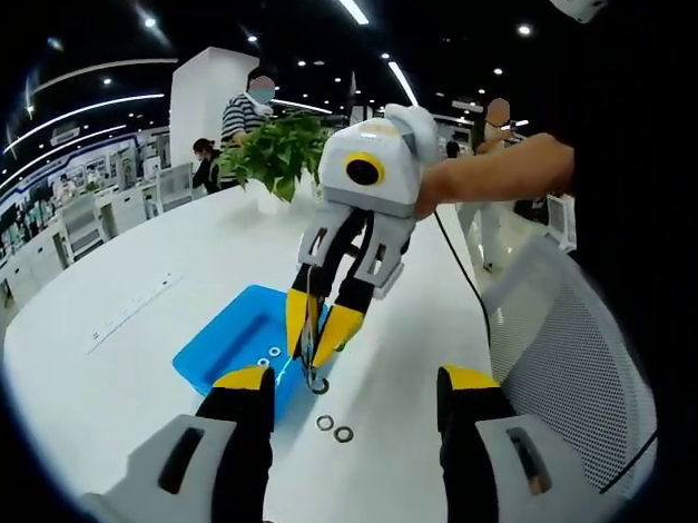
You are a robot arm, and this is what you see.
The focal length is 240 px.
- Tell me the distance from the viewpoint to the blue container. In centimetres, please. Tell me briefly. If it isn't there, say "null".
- Roughly 26.6 cm.
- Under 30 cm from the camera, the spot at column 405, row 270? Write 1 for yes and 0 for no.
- 0
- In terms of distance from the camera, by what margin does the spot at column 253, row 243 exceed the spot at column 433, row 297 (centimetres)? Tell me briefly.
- The spot at column 253, row 243 sits 16.1 cm further back.
